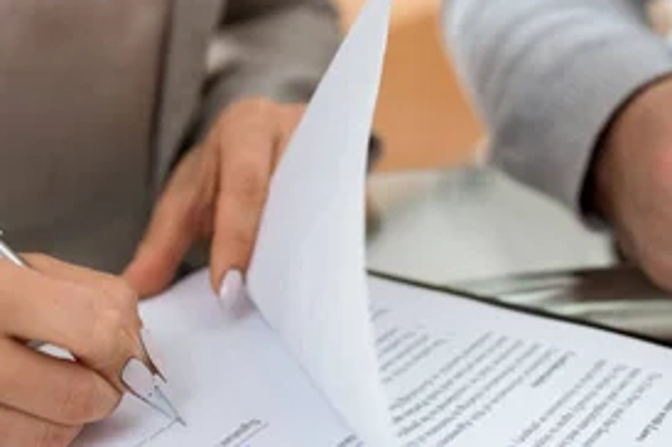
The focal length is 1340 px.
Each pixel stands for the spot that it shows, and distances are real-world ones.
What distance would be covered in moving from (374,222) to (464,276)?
0.10 meters

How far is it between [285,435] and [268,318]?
0.09m

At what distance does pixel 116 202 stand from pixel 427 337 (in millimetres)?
376

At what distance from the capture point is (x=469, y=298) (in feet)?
2.09

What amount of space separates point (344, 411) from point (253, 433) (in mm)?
50

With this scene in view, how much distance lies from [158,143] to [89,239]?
0.25ft

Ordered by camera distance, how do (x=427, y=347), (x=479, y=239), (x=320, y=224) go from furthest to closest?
(x=479, y=239) → (x=427, y=347) → (x=320, y=224)

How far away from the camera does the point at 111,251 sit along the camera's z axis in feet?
2.73

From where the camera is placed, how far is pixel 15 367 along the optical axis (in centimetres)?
47

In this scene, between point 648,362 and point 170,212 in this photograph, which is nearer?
point 648,362

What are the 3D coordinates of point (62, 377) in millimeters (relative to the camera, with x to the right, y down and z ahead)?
(-95, 53, 472)

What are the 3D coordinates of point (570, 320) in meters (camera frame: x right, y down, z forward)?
(0.11, 0.04, 0.60)

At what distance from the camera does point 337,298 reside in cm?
46

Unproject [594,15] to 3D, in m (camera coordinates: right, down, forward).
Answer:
(0.16, -0.13, 0.83)

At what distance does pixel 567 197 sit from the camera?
78 centimetres

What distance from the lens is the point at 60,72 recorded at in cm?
82

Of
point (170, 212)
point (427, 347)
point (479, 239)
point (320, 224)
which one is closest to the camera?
point (320, 224)

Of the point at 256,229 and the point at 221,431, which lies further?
the point at 256,229

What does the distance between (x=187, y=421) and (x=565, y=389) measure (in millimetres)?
147

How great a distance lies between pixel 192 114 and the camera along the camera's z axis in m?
0.88

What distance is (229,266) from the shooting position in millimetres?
625

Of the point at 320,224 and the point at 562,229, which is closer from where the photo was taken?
the point at 320,224

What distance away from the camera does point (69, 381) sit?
0.47 metres
